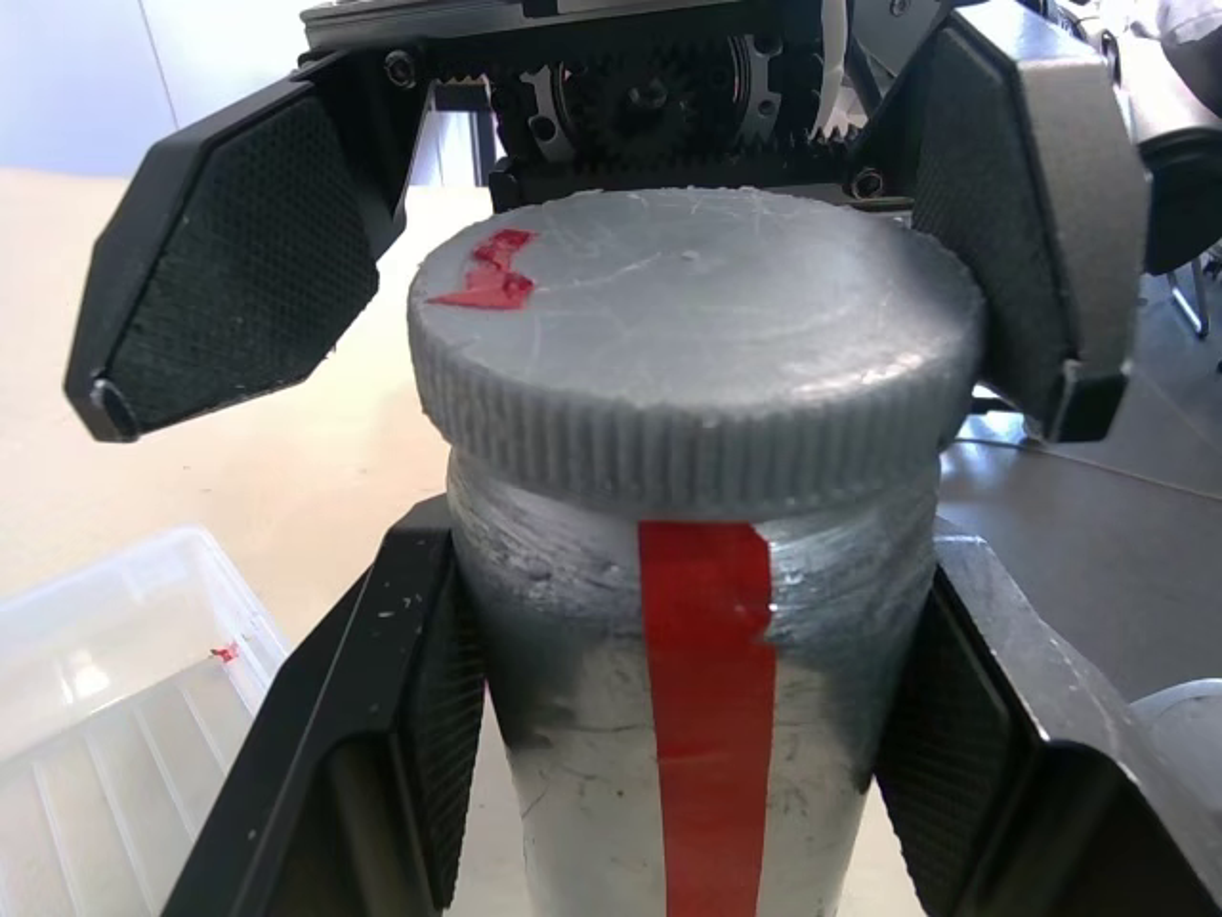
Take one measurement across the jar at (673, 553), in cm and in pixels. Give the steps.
Real span ≈ 4.2 cm
Edges: (459, 553), (932, 553)
Apparent span = 932 - 459 = 473 px
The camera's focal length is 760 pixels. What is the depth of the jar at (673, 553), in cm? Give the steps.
Distance from the camera = focal length * real span / apparent span = 760 * 4.2 / 473 = 6.7 cm
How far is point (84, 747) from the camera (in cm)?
21.2
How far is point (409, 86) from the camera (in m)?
0.103
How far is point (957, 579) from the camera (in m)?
0.069
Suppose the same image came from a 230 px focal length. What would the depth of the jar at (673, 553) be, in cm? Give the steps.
Distance from the camera = focal length * real span / apparent span = 230 * 4.2 / 473 = 2.0 cm
